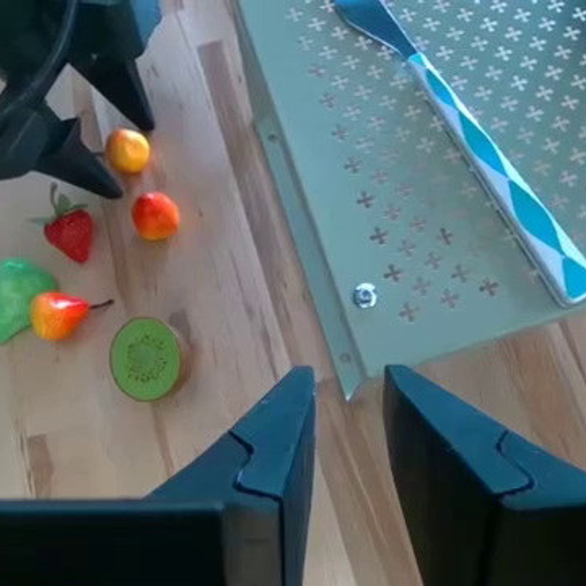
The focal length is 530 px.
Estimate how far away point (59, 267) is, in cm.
36.6
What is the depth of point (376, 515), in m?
0.31
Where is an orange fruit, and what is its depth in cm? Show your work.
Position in the image: (127, 148)
Endpoints: (106, 151), (150, 151)
Apparent size = 150 - 106 = 44 px
Real size ≈ 3.0 cm
Distance from the camera = focal length × real size / apparent size = 530 × 3.0 / 44 = 36.1 cm
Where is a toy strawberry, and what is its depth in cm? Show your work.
Position in the image: (70, 227)
Endpoints: (54, 244), (82, 204)
Apparent size = √((82 - 54)² + (244 - 204)²) = 49 px
Real size ≈ 3.2 cm
Distance from the camera = focal length × real size / apparent size = 530 × 3.2 / 49 = 34.6 cm
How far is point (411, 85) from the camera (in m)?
0.22
